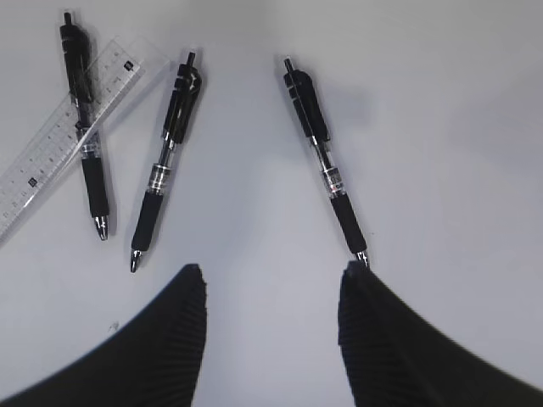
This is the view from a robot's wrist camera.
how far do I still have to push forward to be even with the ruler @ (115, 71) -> 17.2 centimetres
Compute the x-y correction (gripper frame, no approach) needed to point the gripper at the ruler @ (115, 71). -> left 9.3 centimetres / up 3.1 centimetres
